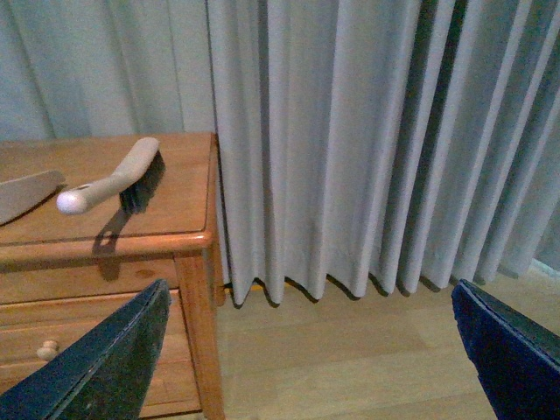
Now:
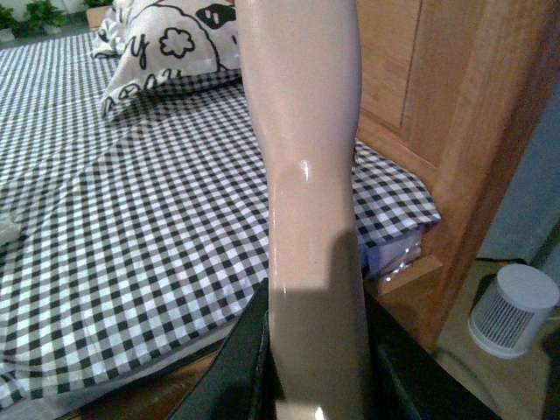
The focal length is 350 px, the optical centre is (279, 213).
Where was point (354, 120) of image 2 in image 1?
moved
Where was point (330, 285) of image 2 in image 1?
moved
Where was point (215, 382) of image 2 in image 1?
on the gripper
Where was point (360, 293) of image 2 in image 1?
on the gripper
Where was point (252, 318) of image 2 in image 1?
on the gripper
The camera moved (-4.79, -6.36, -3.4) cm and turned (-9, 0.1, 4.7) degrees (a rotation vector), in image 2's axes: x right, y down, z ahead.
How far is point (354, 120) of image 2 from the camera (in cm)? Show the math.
Same point in image 1: it moved, so can't triangulate
Estimated depth: about 9.9 cm
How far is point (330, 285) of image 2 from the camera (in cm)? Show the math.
Same point in image 1: it moved, so can't triangulate
Estimated depth: about 7.7 cm
